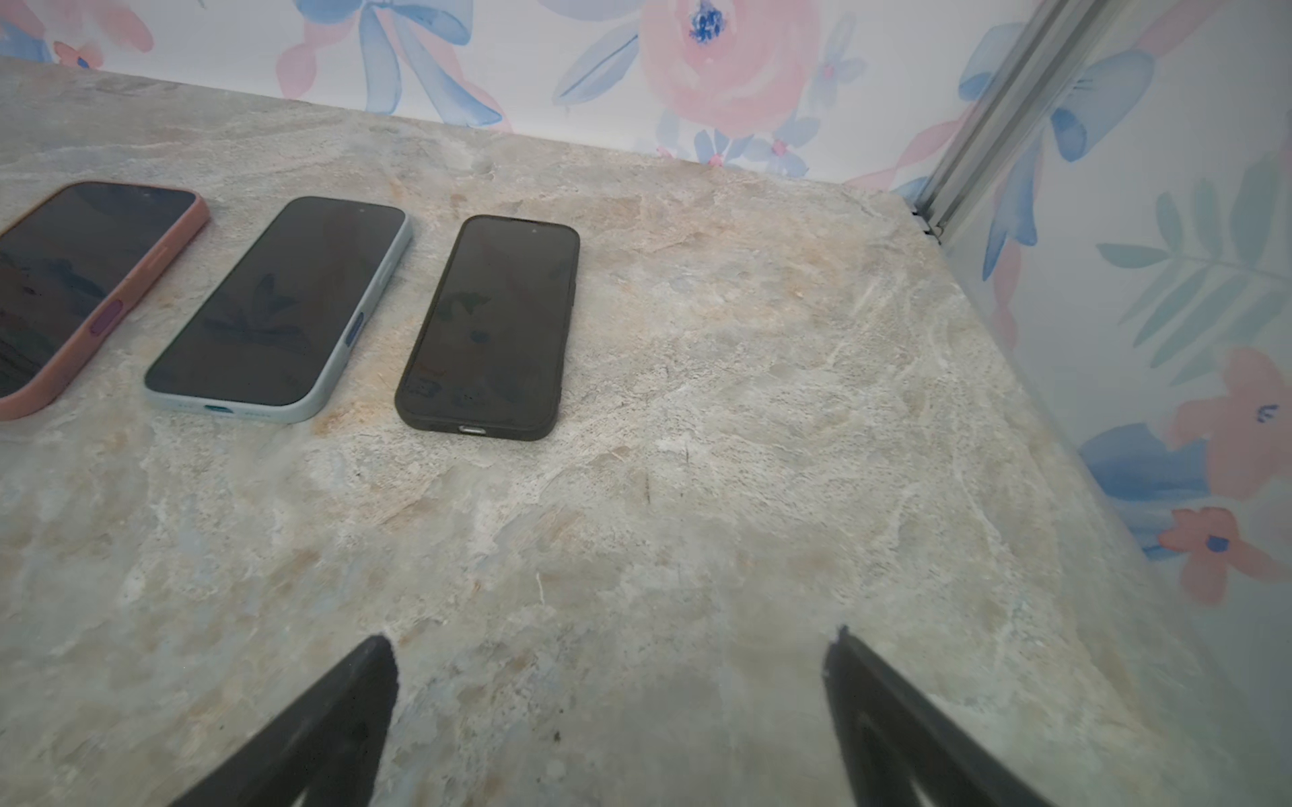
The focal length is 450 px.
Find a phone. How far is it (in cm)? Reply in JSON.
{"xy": [258, 354], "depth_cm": 21.8}
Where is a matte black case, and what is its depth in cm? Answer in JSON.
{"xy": [433, 424], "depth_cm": 21.0}
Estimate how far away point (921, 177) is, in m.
0.418
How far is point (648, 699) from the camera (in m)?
0.194
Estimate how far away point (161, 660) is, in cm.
17.5
